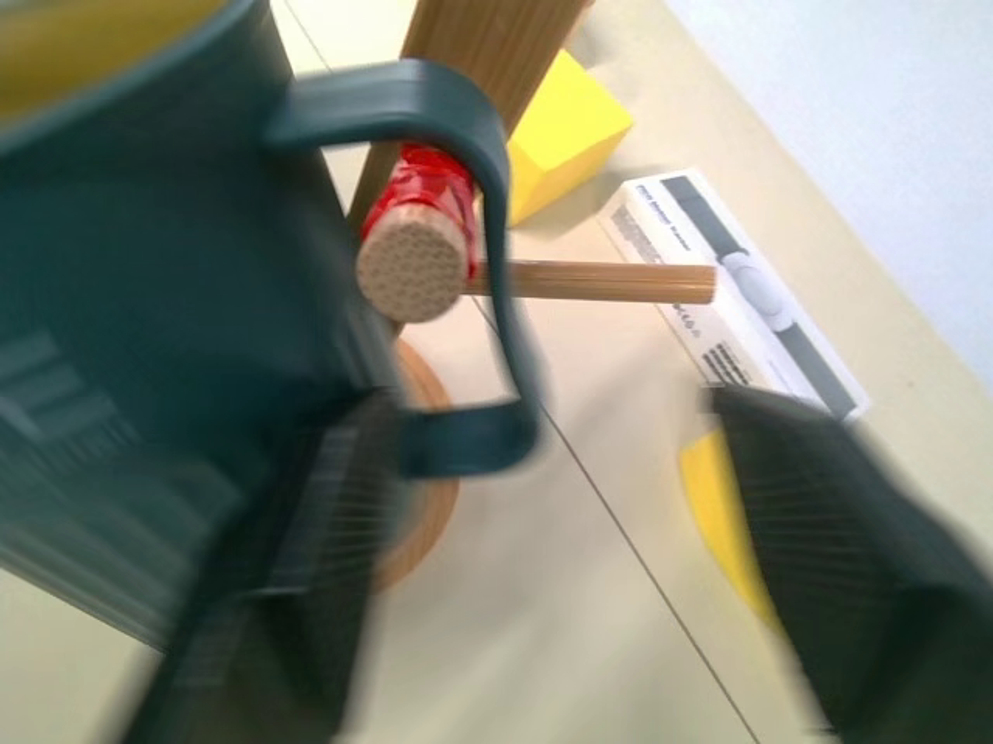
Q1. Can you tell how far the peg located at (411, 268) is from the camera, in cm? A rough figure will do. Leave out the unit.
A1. 6

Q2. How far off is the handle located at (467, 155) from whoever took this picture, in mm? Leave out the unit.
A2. 71

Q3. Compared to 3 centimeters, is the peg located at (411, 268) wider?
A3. nope

